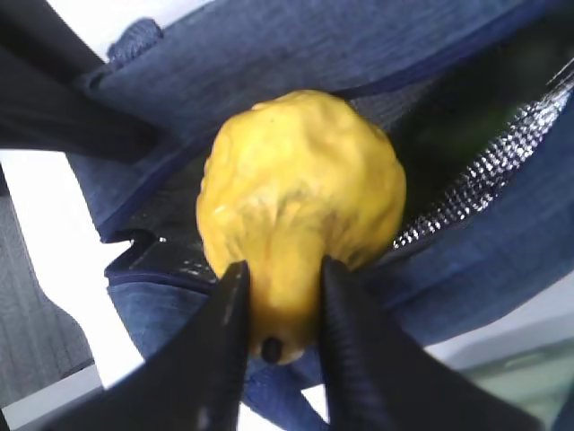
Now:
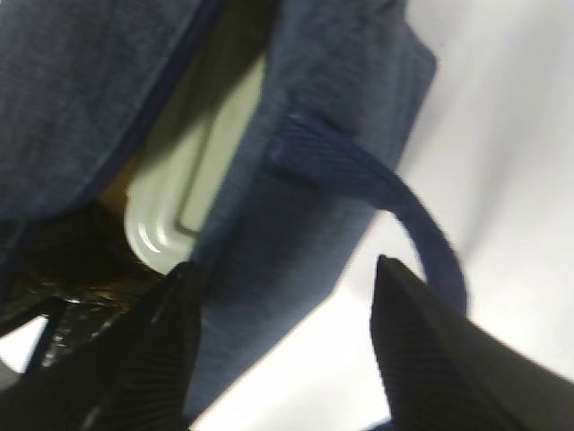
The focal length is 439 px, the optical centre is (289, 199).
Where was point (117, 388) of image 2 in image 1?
on the gripper
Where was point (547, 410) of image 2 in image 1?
on the gripper
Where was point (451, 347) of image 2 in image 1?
on the gripper
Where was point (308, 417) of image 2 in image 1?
out of view
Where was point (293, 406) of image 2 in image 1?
out of view
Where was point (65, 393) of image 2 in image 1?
on the gripper
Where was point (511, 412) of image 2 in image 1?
on the gripper
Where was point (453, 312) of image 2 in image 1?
on the gripper
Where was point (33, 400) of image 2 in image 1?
on the gripper
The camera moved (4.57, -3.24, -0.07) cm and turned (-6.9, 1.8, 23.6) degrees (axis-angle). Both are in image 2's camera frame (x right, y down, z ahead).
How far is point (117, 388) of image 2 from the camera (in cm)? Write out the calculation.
Same point in image 1: it moves with the camera, so can't triangulate
Estimated depth ≈ 6.6 cm
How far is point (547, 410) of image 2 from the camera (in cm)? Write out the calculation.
Same point in image 1: it moves with the camera, so can't triangulate
Estimated depth ≈ 5.8 cm
